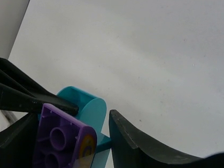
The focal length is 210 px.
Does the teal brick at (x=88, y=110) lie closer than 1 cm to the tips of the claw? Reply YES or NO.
NO

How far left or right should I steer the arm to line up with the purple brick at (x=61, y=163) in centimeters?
left 0.6

